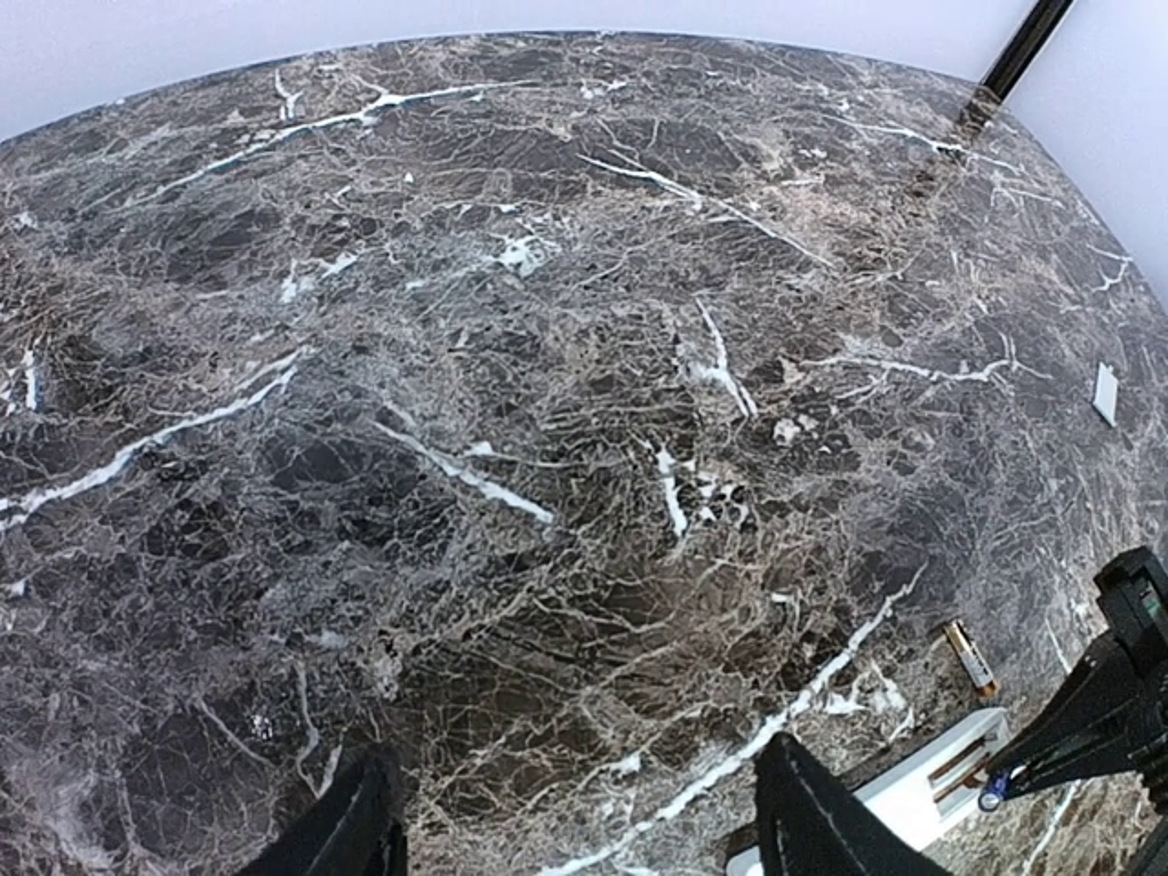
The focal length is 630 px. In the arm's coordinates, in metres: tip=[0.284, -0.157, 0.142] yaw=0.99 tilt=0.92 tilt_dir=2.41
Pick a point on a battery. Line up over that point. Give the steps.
Battery: at (971, 657)
Where the gripper would land: (509, 756)
Gap right in the picture ≈ 0.216 m
Gap up in the picture ≈ 0.026 m
Picture right, in the arm's axes = (cos(yaw), sin(yaw)) = (cos(0.99), sin(0.99)) = (0.549, 0.836)
Picture up, in the arm's axes = (-sin(yaw), cos(yaw)) = (-0.836, 0.549)
Move = gap right * picture right + gap up * picture up = 0.216 * (0.549, 0.836) + 0.026 * (-0.836, 0.549) = (0.097, 0.195) m
New position = tip + move = (0.284, -0.157) + (0.097, 0.195) = (0.381, 0.038) m
Length of the move = sqrt(0.097^2 + 0.195^2) = 0.218 m
Lined up to begin with (within 0.02 m)? 0.218 >= 0.02, so no
